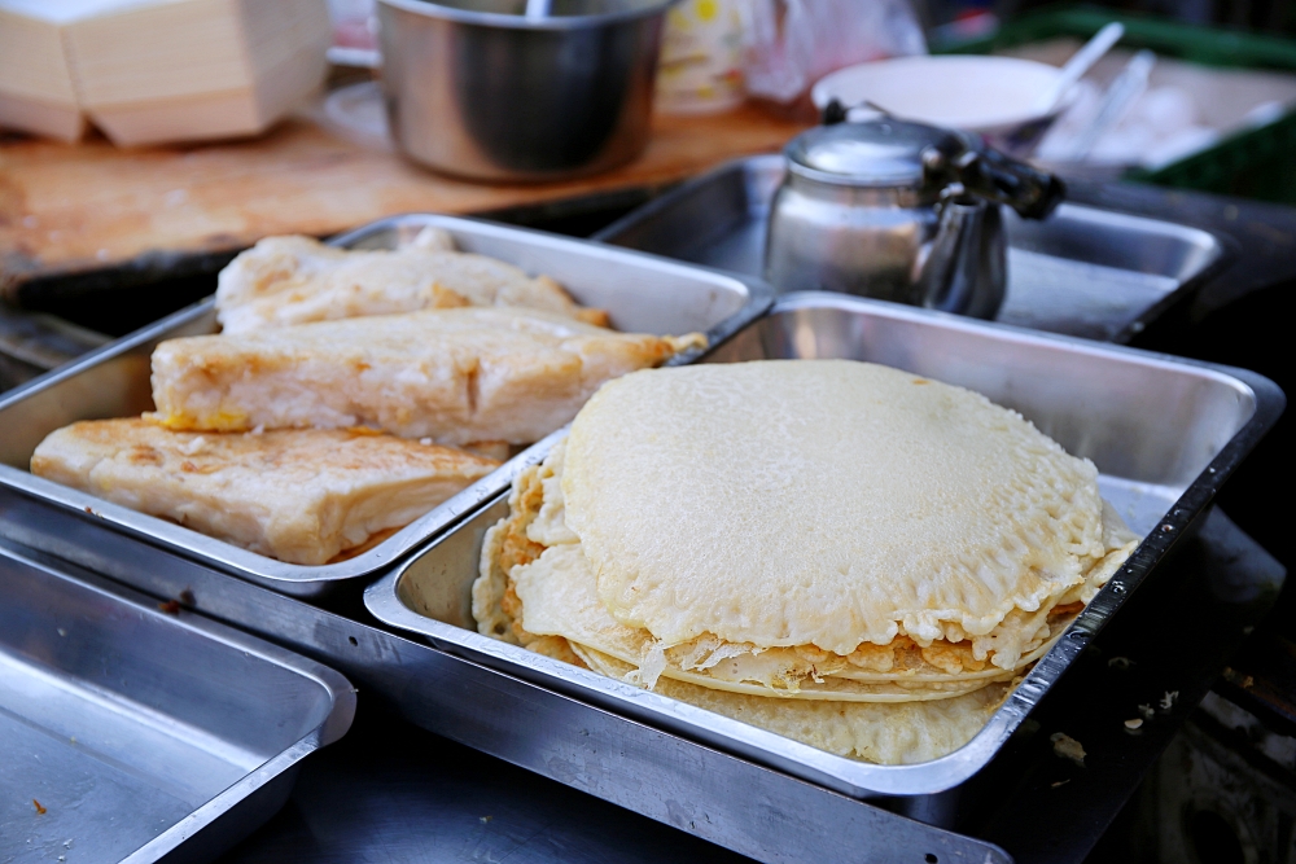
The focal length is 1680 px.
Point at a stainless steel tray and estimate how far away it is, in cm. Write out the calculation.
Pixel: (1019, 372)
Edges: (449, 650), (1272, 385)
Apparent span = sqrt((1272 - 449)^2 + (650 - 385)^2) = 865 px
Real span ≈ 37.3 cm
Depth = focal length * real span / apparent span = 1680 * 37.3 / 865 = 72.4 cm
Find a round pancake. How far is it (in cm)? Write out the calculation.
Pixel: (822, 504)
Edges: (565, 488), (1102, 527)
Apparent span = sqrt((1102 - 565)^2 + (527 - 488)^2) = 538 px
Real span ≈ 19.6 cm
Depth = focal length * real span / apparent span = 1680 * 19.6 / 538 = 61.2 cm
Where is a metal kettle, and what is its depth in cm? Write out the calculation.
Pixel: (900, 214)
Edges: (770, 214), (1047, 214)
Apparent span = 1047 - 770 = 277 px
Real span ≈ 13.5 cm
Depth = focal length * real span / apparent span = 1680 * 13.5 / 277 = 81.9 cm
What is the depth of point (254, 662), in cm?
62.5
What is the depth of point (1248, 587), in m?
0.685
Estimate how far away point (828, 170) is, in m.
0.822
